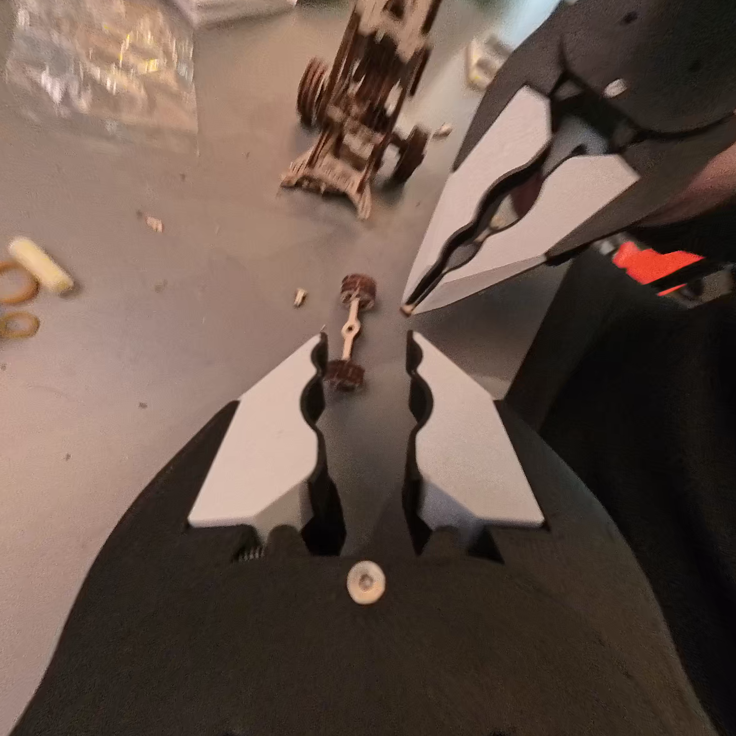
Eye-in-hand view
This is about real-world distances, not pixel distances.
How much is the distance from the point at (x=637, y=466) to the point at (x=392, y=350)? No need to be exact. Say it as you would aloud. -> Six inches.
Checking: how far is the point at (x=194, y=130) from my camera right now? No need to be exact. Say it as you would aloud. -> Eight inches.
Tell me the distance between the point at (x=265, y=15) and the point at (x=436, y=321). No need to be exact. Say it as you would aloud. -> Eleven inches.
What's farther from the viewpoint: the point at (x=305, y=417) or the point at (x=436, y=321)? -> The point at (x=436, y=321).
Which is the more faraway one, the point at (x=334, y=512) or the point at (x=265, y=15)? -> The point at (x=265, y=15).
